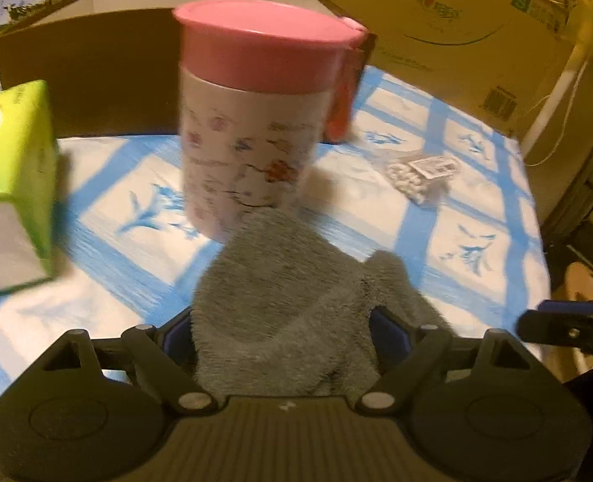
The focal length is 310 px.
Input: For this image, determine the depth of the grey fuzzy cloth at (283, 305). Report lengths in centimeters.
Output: 13.2
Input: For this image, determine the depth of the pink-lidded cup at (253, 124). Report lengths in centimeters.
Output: 13.5
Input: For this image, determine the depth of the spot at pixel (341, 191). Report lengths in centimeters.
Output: 25.5
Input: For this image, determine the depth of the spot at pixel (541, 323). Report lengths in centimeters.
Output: 12.8
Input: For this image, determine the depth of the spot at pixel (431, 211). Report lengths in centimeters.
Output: 26.5
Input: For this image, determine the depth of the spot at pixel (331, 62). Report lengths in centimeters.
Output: 12.5
